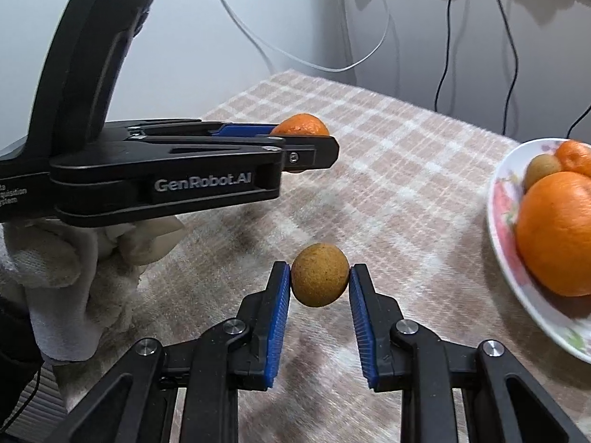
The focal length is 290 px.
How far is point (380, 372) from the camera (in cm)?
6.2
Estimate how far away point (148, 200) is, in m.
0.077
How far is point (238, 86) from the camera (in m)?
0.409
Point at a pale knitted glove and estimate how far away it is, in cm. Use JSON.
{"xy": [74, 280], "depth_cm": 9.2}
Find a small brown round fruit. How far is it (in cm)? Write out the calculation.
Location: (320, 269)
Opposite edges: (320, 243), (320, 306)
Size in the image = 306 - 243 = 63 px
True size ~ 2.6 cm
Distance from the camera = focal length * true size / size in the image = 290 * 2.6 / 63 = 12.0 cm
